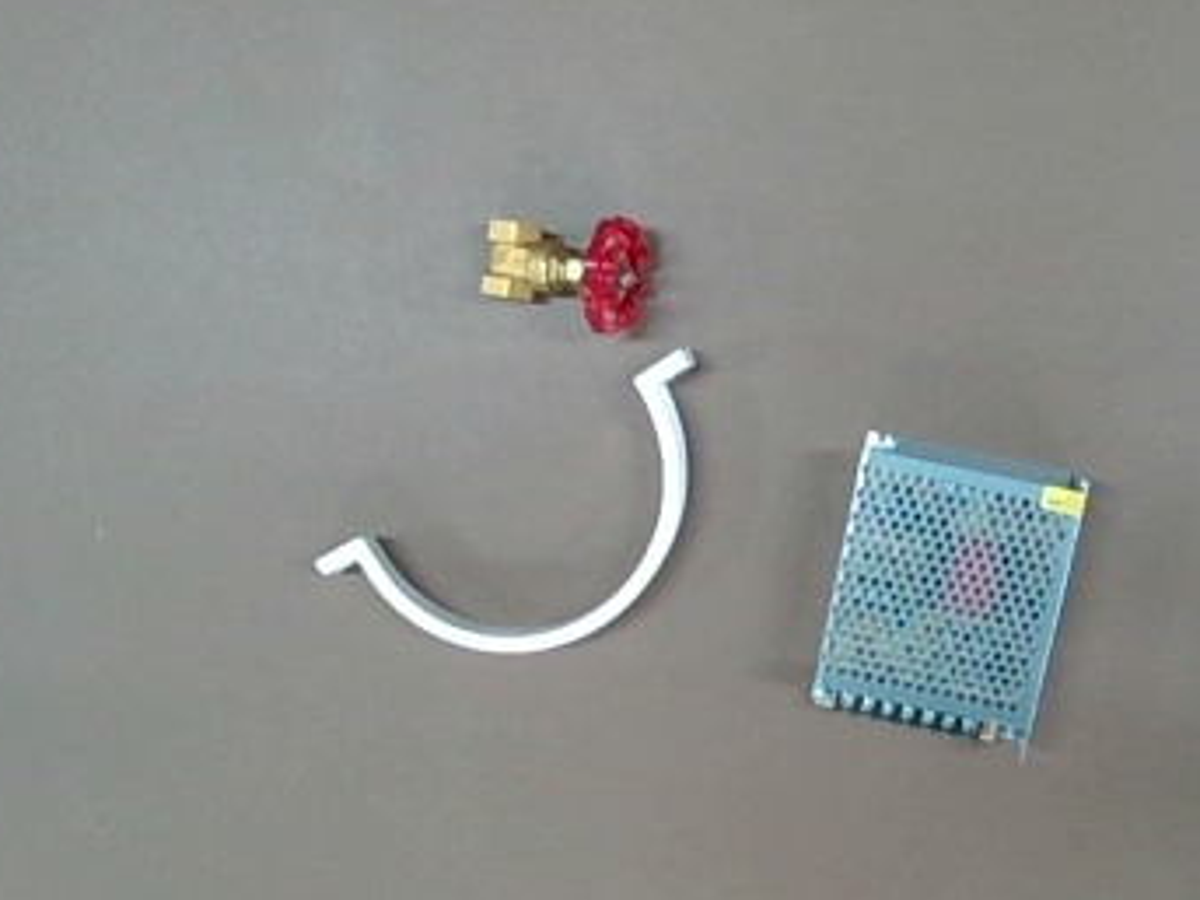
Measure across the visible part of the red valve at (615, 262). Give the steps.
Actual size ≈ 4.9 cm
Opposite edges: (615, 218), (615, 334)
Size in pixels = 334 − 218 = 116 px
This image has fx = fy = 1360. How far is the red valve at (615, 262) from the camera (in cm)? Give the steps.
Distance = focal length × actual size ÷ size in pixels = 1360 × 4.9 ÷ 116 = 57.4 cm
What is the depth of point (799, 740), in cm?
65.0
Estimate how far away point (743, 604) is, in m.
0.64
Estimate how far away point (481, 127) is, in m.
0.62
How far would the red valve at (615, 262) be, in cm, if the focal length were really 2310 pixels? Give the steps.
Distance = focal length × actual size ÷ size in pixels = 2310 × 4.9 ÷ 116 = 97.6 cm
